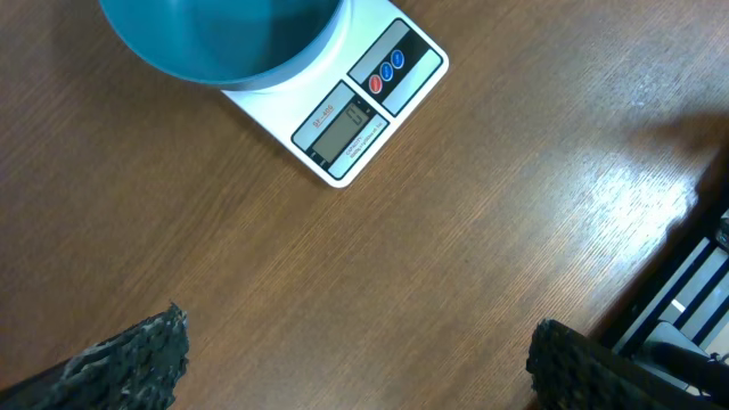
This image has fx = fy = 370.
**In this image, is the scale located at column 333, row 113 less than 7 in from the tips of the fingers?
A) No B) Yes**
A

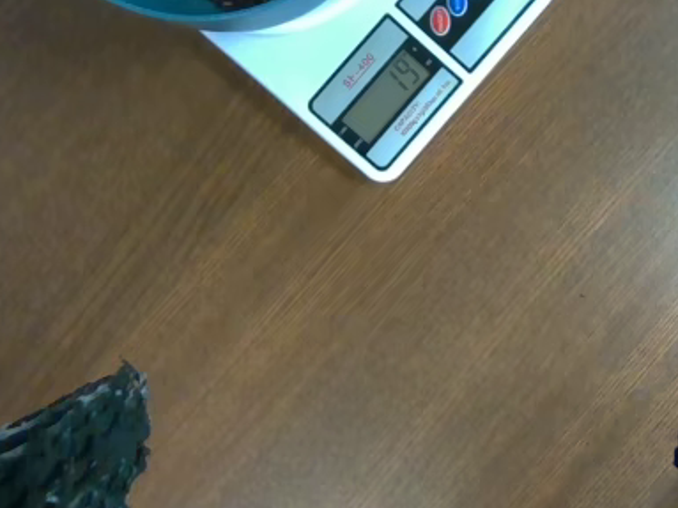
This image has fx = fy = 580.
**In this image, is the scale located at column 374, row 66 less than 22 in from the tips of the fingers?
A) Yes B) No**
A

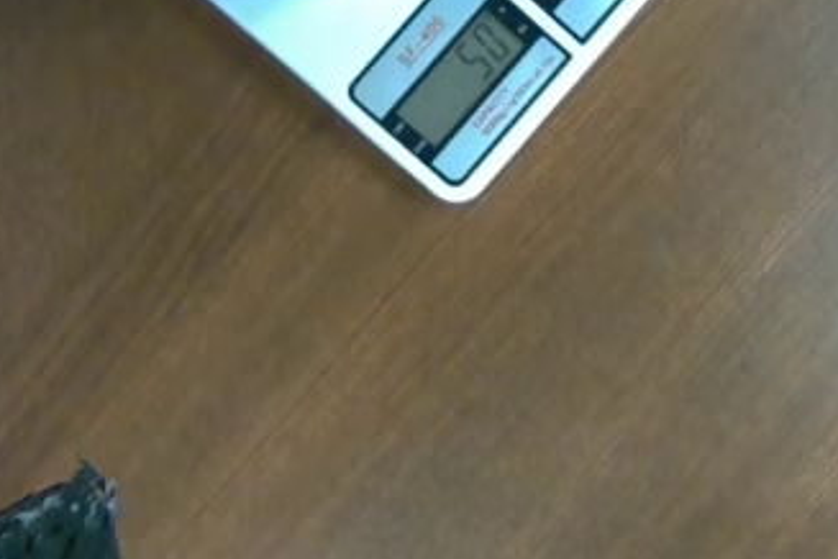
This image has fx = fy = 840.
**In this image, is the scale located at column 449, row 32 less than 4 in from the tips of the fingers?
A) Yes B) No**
B

